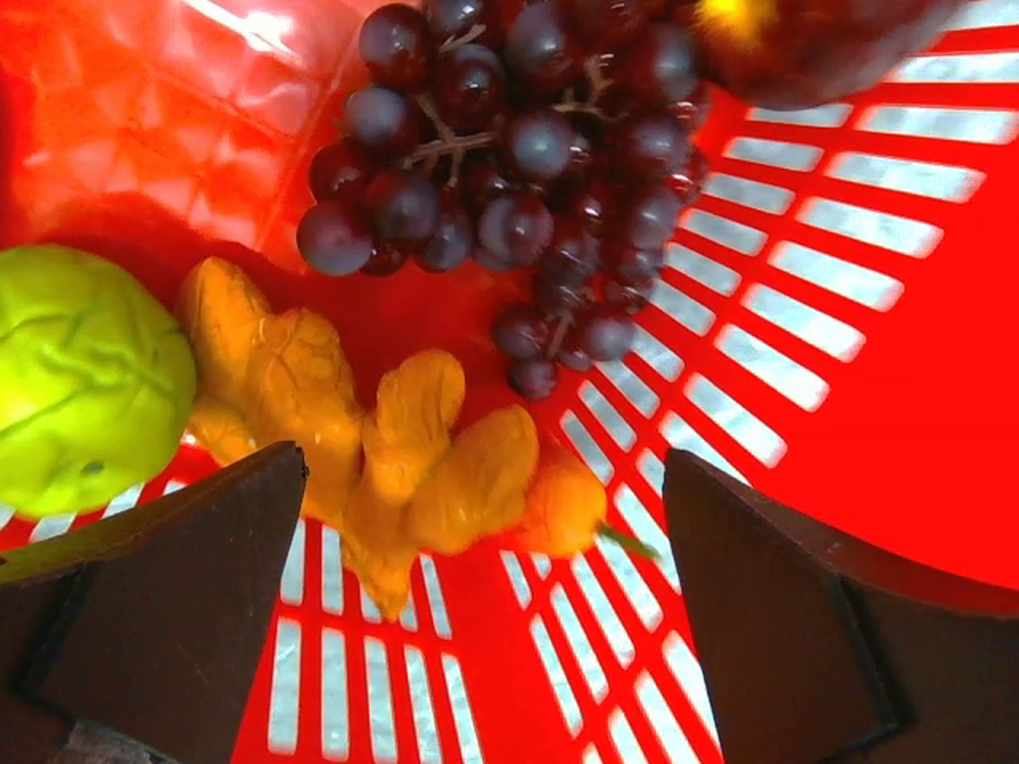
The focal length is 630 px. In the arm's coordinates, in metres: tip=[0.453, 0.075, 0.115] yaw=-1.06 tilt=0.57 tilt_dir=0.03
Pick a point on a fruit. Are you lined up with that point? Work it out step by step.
Fruit: pixel (97, 362)
Where the gripper would land: (453, 403)
Offset right in the picture ≈ -0.089 m
Offset up in the picture ≈ 0.019 m
Picture right, in the arm's axes = (cos(yaw), sin(yaw)) = (cos(-1.06), sin(-1.06)) = (0.489, -0.872)
Picture up, in the arm's axes = (-sin(yaw), cos(yaw)) = (0.872, 0.489)
Move = offset right × picture right + offset up × picture up = -0.089 × (0.489, -0.872) + 0.019 × (0.872, 0.489) = (-0.027, 0.087) m
New position = tip + move = (0.453, 0.075) + (-0.027, 0.087) = (0.426, 0.162) m
Distance to move = √((-0.027)² + 0.087²) = 0.091 m
Lined up (within 0.02 m)? 0.091 ≥ 0.02, so no
